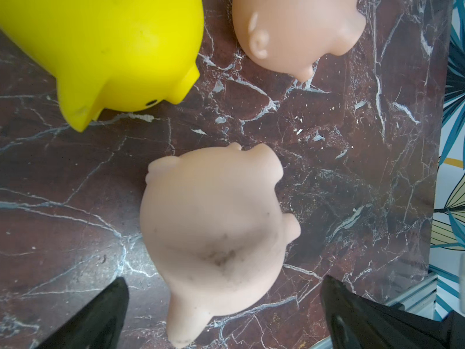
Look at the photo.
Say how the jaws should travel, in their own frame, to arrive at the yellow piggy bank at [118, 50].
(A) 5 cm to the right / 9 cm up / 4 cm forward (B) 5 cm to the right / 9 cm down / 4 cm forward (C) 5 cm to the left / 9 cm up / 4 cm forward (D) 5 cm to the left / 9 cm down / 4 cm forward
(C) 5 cm to the left / 9 cm up / 4 cm forward
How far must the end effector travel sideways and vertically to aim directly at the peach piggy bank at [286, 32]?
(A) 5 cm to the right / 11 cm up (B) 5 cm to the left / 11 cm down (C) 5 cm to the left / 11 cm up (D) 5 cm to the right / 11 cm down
(A) 5 cm to the right / 11 cm up
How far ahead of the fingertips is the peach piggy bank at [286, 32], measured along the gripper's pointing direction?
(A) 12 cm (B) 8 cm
(A) 12 cm
